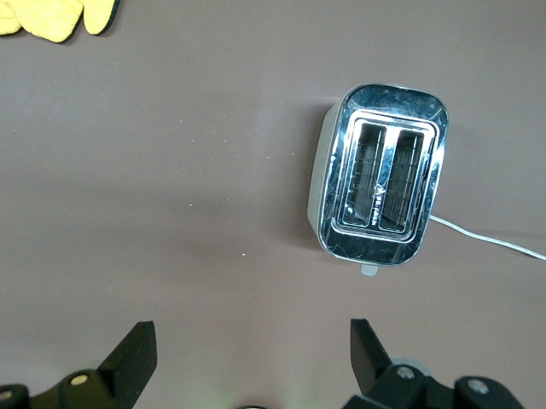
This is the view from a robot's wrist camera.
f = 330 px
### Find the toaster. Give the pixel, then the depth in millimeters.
(x=380, y=183), 452 mm

